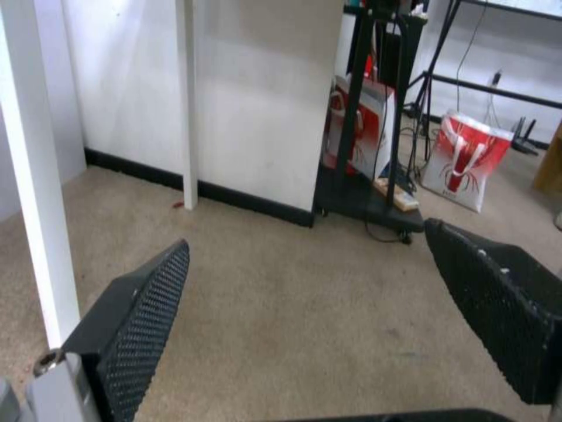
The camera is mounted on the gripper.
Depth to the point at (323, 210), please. 43.5 in
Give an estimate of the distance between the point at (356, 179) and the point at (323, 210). 8.5 in
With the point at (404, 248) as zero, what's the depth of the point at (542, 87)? 56.2 in
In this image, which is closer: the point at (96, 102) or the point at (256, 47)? the point at (256, 47)
